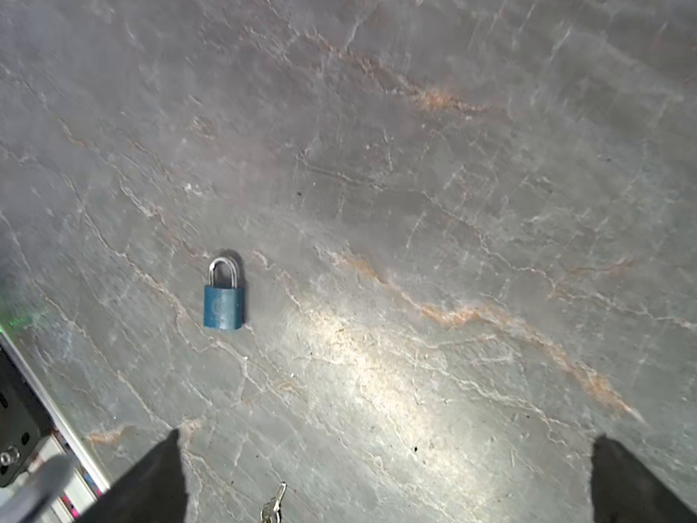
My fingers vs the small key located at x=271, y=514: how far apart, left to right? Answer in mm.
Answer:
Approximately 71 mm left.
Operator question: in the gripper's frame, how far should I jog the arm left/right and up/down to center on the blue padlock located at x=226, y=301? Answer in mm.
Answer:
It's 98 mm left and 93 mm down in the gripper's frame.
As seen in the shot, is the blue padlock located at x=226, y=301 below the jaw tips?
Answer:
No.
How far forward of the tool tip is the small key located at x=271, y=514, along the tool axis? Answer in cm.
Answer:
Roughly 11.8 cm ahead of the tips.
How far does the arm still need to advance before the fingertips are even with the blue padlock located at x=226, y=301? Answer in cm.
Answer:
Approx. 17.2 cm.
